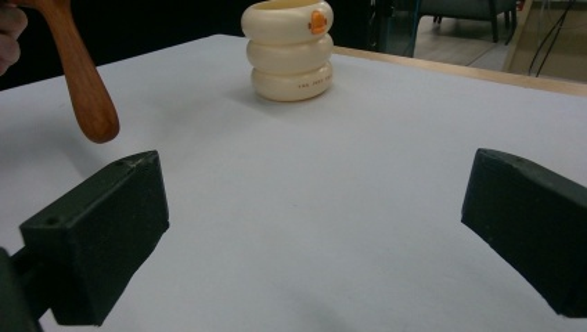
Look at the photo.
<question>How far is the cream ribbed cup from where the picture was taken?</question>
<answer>32.0 cm</answer>
